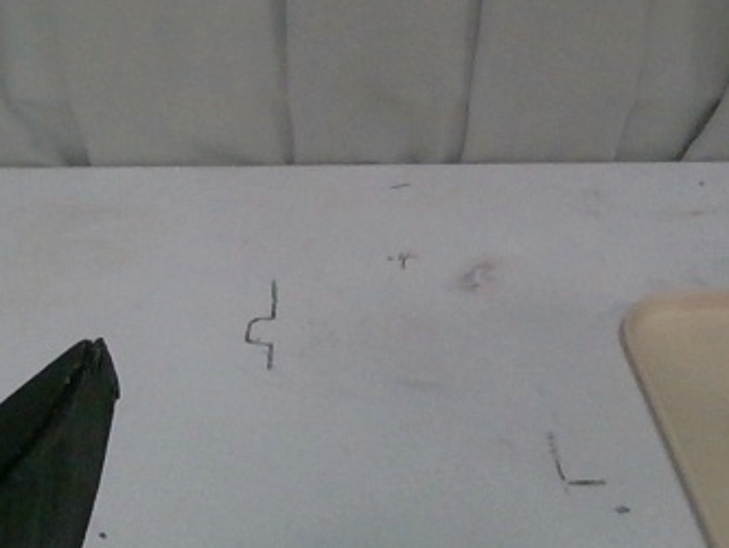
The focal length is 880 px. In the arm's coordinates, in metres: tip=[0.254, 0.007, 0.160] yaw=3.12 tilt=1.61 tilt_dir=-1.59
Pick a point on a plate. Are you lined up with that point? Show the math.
Plate: at (727, 369)
Going straight down, the gripper lands: below the picture
Error right in the picture ≈ 0.178 m
Error up in the picture ≈ 0.267 m
Picture right, in the arm's axes = (cos(yaw), sin(yaw)) = (cos(3.12), sin(3.12)) = (-1.000, 0.022)
Picture up, in the arm's axes = (-sin(yaw), cos(yaw)) = (-0.022, -1.000)
Move = error right × picture right + error up × picture up = 0.178 × (-1.000, 0.022) + 0.267 × (-0.022, -1.000) = (-0.184, -0.263) m
Target = tip + move = (0.254, 0.007) + (-0.184, -0.263) = (0.070, -0.256) m
Length of the move = √((-0.184)² + (-0.263)²) = 0.321 m
Lined up (within 0.02 m)? 0.321 ≥ 0.02, so no
